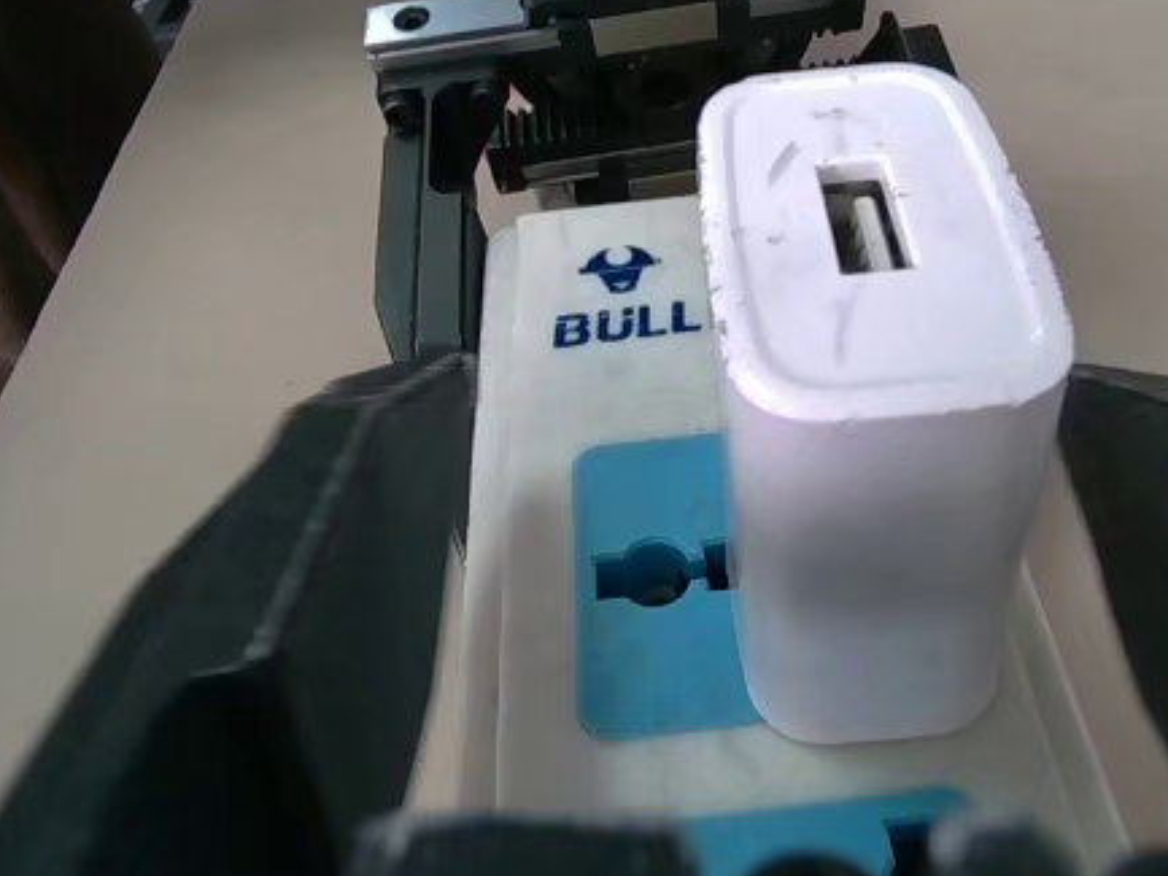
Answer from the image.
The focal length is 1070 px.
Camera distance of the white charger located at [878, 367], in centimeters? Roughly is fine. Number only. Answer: 8
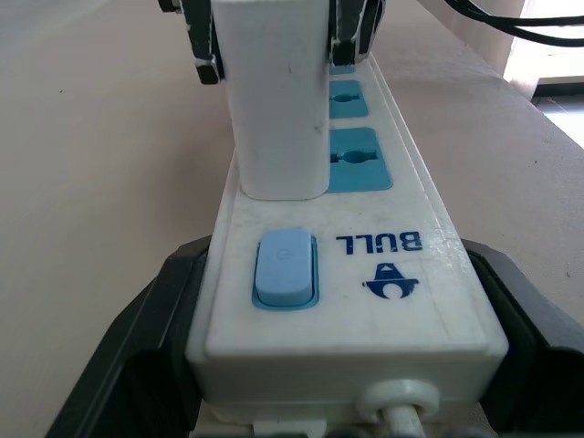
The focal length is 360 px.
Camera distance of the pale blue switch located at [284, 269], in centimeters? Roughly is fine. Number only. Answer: 7
